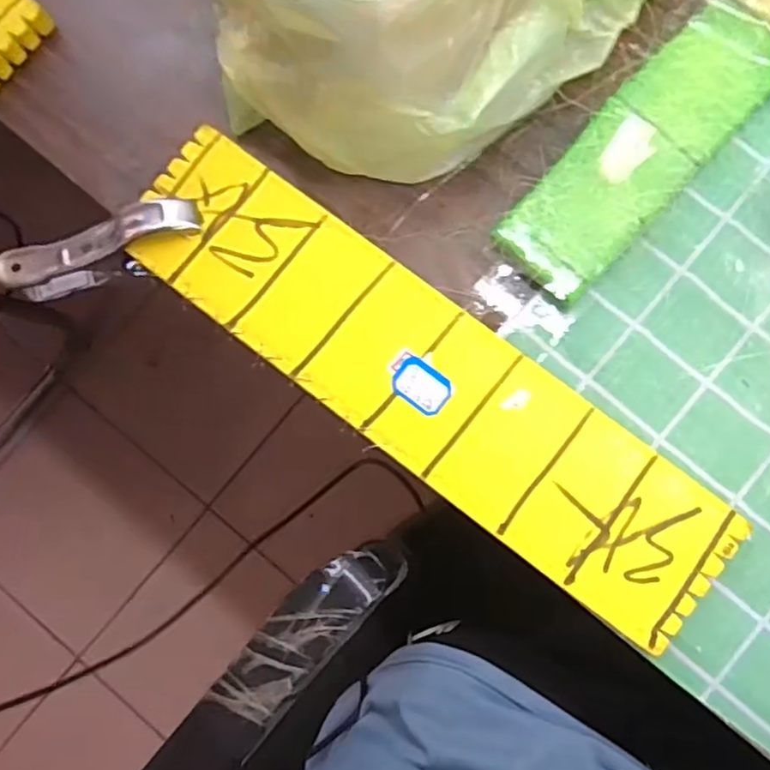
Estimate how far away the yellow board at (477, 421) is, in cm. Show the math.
Opposite edges: (158, 175), (705, 595)
Actual span ~ 34.6 cm
Span in the image = sqrt((705 - 158)**2 + (595 - 175)**2) = 690 px
Focal length ~ 650 px
Depth = focal length * actual span / span in the image = 650 * 34.6 / 690 = 32.6 cm
